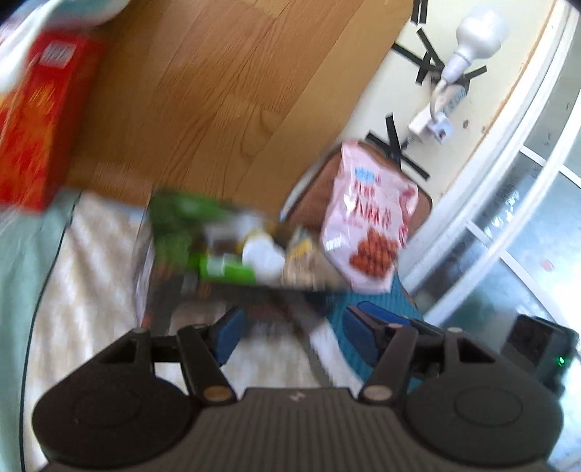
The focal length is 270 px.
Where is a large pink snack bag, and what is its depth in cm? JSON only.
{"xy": [372, 205], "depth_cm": 42.6}
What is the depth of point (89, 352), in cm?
14.5
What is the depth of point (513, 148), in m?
0.514
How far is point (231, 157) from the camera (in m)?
0.379
